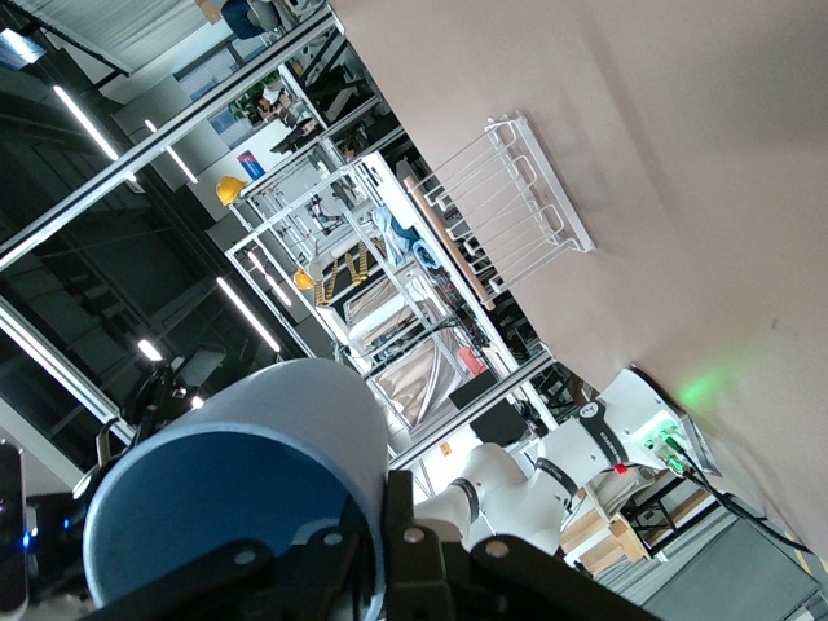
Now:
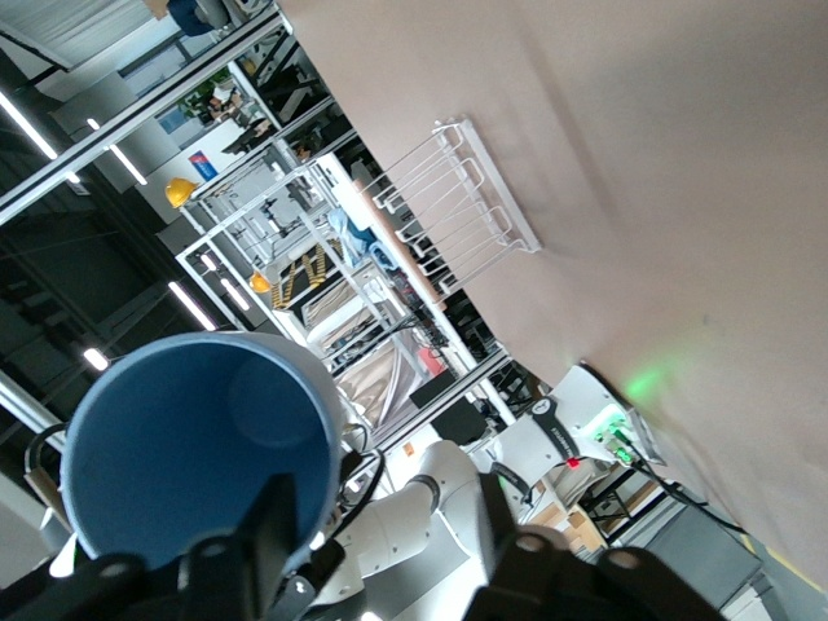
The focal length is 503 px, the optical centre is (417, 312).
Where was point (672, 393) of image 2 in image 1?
[731, 401]
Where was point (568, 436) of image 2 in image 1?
[617, 441]
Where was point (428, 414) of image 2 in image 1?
[468, 415]
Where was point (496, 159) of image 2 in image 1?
[550, 157]
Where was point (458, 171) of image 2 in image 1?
[510, 169]
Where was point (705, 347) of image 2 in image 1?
[772, 353]
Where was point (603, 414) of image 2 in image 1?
[654, 420]
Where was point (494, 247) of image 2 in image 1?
[545, 246]
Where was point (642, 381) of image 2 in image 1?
[698, 387]
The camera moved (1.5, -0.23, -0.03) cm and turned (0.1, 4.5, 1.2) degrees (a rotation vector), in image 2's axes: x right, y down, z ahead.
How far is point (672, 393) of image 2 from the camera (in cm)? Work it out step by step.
Same point in image 1: (731, 401)
Lens distortion: small
Without the rotation = (731, 401) rotated by (-0.1, -4.5, -1.2) degrees = (680, 392)
Shift in x = 680 − 672 = 8 px, too small to triangulate
Estimated depth ≈ 73.2 cm
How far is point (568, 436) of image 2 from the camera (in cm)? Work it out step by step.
Same point in image 1: (617, 441)
Lens distortion: small
Without the rotation = (617, 441) rotated by (-0.1, -4.5, -1.2) degrees = (575, 435)
Shift in x = 575 − 568 = 7 px, too small to triangulate
Estimated depth ≈ 94.5 cm
